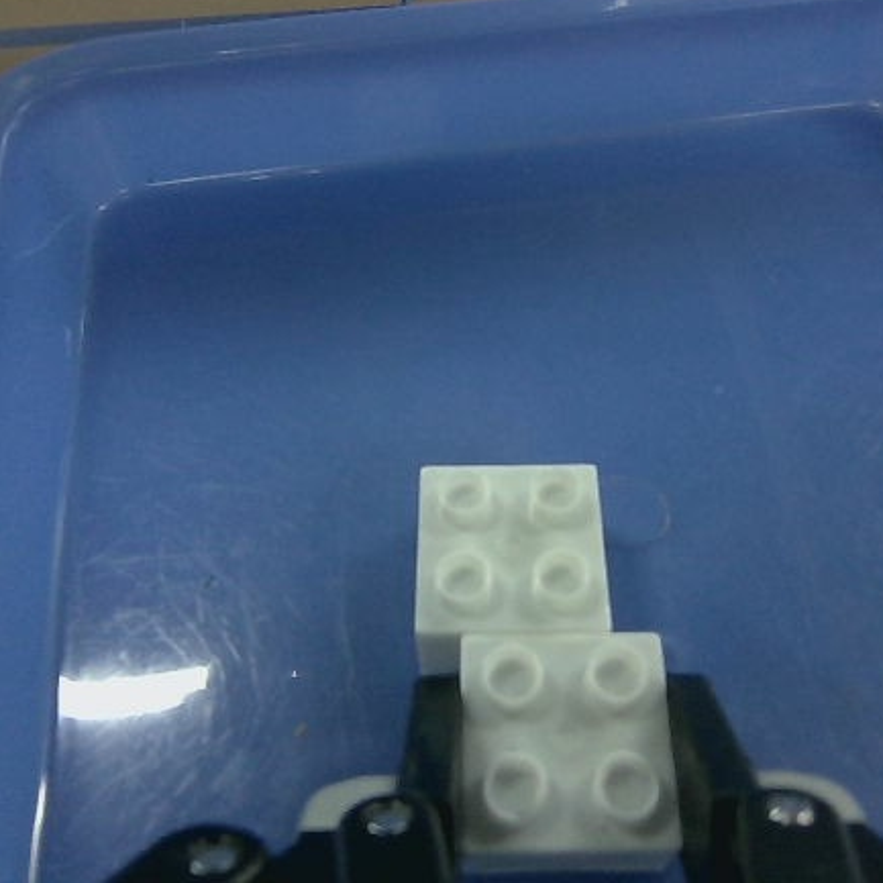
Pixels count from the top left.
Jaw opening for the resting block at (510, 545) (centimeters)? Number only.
3.2
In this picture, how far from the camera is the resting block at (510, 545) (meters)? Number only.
0.161
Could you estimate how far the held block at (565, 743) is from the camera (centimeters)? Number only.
14.0
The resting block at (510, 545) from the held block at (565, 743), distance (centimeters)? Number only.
3.4
